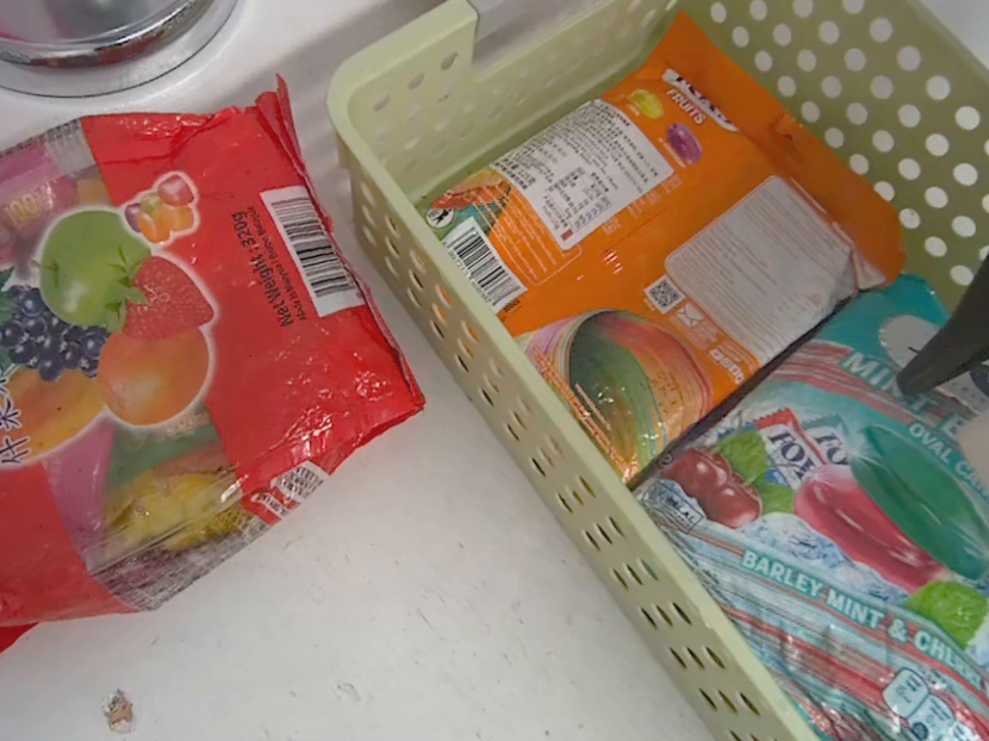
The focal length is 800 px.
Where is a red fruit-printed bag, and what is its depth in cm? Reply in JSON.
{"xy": [111, 353], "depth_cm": 25.5}
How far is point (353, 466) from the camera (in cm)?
30.2
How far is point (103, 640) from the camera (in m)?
0.276
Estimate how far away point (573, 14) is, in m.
0.321
